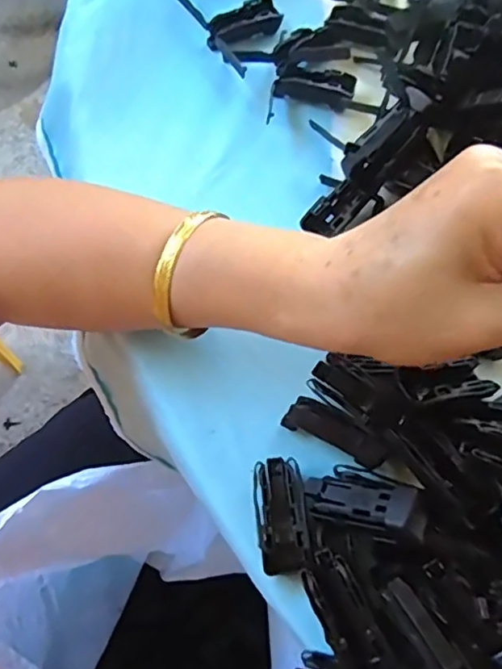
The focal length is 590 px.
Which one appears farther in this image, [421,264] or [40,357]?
[40,357]

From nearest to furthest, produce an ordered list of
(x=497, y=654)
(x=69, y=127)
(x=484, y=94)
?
(x=497, y=654), (x=484, y=94), (x=69, y=127)

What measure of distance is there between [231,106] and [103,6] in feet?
0.396

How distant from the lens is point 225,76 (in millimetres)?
362

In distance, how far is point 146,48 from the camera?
1.210 ft

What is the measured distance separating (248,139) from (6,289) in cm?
16.7

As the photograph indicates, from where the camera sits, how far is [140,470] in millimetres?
421

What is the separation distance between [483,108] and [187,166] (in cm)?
15.6

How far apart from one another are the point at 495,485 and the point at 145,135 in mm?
252

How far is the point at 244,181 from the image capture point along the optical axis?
1.101 feet

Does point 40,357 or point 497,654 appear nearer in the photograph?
point 497,654

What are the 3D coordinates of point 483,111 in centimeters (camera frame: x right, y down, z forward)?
(11.7, -11.4, 31.0)

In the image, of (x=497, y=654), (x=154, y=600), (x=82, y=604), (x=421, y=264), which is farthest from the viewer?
(x=154, y=600)

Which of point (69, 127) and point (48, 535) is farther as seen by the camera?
point (48, 535)

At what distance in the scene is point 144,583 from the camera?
644mm

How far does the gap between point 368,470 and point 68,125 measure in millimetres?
270

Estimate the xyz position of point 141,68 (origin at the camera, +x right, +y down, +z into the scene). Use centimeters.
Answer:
(-6.9, -16.7, 36.1)

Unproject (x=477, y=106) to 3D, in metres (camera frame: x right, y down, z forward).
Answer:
(0.115, -0.117, 0.312)

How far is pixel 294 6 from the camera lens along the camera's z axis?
1.255 ft

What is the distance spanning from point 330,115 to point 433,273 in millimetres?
203

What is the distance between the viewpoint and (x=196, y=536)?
0.516 metres

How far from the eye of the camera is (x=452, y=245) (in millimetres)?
181

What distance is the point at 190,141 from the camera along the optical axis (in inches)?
13.31
